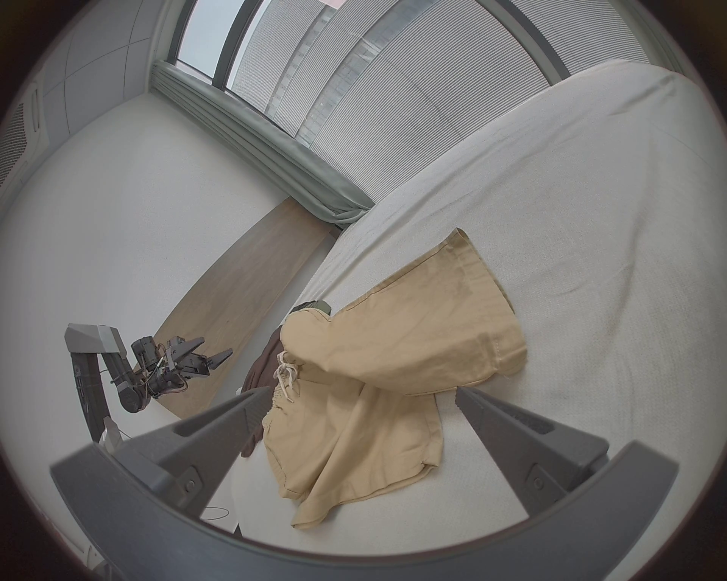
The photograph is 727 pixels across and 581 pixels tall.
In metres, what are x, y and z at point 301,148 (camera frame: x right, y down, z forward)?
(-0.391, -0.897, 1.041)

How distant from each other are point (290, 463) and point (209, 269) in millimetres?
1013

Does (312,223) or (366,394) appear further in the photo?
(312,223)

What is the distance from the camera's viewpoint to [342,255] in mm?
871

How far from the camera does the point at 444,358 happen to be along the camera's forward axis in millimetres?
127

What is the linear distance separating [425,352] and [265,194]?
146.9 cm

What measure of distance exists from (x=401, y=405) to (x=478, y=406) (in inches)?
4.42

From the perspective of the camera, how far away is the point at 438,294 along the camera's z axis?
23.7 cm

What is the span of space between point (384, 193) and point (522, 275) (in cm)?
122.6

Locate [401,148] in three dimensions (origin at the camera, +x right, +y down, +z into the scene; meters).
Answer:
(0.216, -0.819, 0.969)

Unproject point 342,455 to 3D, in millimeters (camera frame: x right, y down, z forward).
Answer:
(-21, 162, 158)

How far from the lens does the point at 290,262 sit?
3.705ft

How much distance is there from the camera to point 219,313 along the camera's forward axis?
82.4 cm

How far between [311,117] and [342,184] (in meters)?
0.49

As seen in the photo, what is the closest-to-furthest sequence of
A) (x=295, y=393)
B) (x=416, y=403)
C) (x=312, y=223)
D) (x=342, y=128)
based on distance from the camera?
1. (x=416, y=403)
2. (x=295, y=393)
3. (x=342, y=128)
4. (x=312, y=223)

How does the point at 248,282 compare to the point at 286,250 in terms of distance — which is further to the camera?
the point at 286,250

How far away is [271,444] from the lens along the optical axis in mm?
277

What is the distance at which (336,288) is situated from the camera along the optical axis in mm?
608

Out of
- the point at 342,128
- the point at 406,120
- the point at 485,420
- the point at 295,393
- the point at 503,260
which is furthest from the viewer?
the point at 342,128

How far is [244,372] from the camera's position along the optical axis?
81.9 centimetres

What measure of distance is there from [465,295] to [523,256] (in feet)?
0.25

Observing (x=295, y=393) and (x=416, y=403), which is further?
(x=295, y=393)

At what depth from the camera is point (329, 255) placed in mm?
1127
